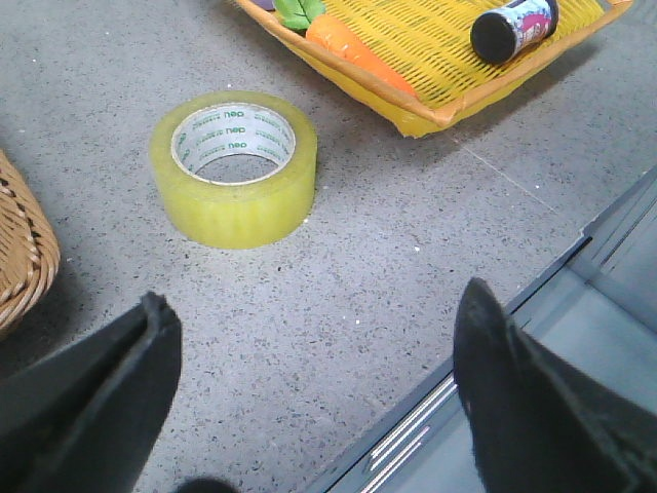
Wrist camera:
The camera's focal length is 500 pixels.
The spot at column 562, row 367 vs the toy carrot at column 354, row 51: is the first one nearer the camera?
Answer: yes
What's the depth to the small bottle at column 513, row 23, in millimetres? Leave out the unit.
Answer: 443
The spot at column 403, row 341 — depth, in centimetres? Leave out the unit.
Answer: 30
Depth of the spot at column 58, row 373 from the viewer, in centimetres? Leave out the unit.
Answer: 7
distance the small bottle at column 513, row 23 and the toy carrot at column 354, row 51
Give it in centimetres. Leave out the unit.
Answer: 14
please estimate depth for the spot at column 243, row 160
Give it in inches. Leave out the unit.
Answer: 16
